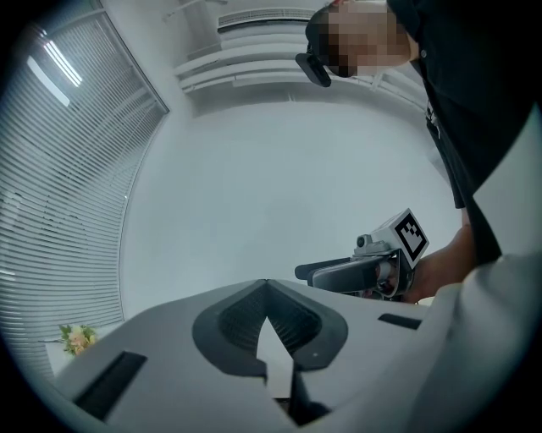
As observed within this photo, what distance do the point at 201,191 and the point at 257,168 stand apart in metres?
0.444

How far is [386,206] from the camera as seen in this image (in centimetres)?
77.9

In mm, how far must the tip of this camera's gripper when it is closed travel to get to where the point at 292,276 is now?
706

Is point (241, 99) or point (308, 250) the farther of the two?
point (241, 99)

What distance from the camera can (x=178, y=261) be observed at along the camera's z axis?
782 millimetres

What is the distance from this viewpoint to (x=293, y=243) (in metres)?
0.771

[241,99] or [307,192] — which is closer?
[307,192]

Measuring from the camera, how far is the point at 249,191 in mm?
854

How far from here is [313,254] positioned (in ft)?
2.458

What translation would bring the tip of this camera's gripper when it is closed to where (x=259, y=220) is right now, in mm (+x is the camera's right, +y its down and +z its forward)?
(-76, -32, 701)

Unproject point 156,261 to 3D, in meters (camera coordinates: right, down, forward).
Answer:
(-0.900, 0.355, 0.780)

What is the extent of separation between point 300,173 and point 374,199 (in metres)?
0.599

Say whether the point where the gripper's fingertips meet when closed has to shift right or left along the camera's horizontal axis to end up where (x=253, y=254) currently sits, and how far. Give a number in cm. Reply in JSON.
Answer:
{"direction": "left", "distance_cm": 11.1}

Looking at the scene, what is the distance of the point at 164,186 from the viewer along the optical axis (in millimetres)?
905

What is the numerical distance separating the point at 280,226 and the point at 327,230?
0.301 metres

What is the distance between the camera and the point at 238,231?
803 mm

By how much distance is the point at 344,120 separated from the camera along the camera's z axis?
0.964 m

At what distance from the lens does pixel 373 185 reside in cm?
81.6

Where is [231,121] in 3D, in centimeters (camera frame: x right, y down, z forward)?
(-36.6, -91.2, 101.9)

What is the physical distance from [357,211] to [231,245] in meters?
0.885

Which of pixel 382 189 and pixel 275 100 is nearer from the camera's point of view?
pixel 382 189

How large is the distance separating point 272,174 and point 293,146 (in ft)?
0.998

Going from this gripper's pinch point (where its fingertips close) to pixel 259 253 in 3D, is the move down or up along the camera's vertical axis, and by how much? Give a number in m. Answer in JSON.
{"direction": "down", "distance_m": 0.173}

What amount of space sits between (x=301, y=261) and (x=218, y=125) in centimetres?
137.2

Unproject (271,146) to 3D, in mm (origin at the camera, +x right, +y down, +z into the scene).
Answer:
(10, -551, 922)
